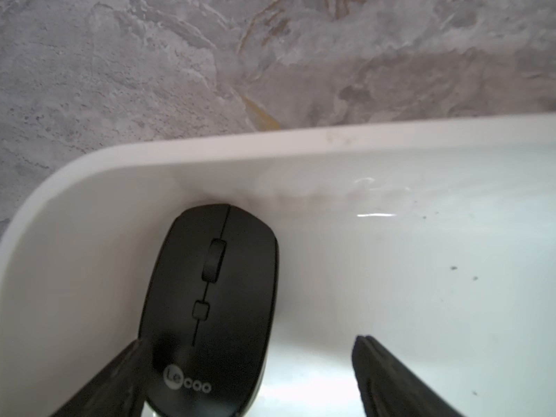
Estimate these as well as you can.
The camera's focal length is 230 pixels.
[request] how far away is the surface at [185, 31] from the camera in this shot
Use metres.
[reply] 0.121 m
[request] Tell me how far into the scene the surface at [444, 398] sits, measured from the camera. Use metres.
[reply] 0.111 m
[request] What is the distance between the camera and the surface at [422, 308]? Use metres.
[reply] 0.112 m
[request] The surface at [147, 360] or the surface at [354, 389], which one's closer?
[reply] The surface at [147, 360]
[request] What's the camera depth reading for the surface at [398, 32]? Use metres.
[reply] 0.117 m
